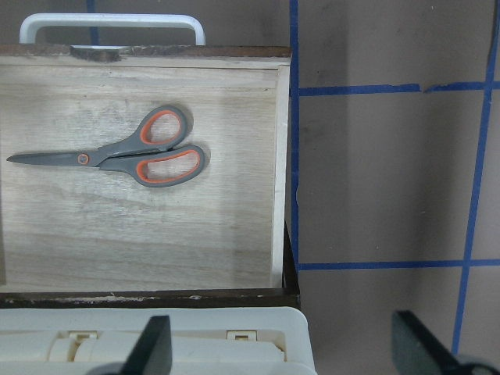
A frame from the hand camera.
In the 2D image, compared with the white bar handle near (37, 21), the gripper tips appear lower.
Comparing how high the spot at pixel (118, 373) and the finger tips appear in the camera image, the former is lower.
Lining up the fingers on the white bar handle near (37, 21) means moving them 20.3 centimetres to the left and 18.8 centimetres up.
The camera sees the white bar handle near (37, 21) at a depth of 31.8 centimetres.
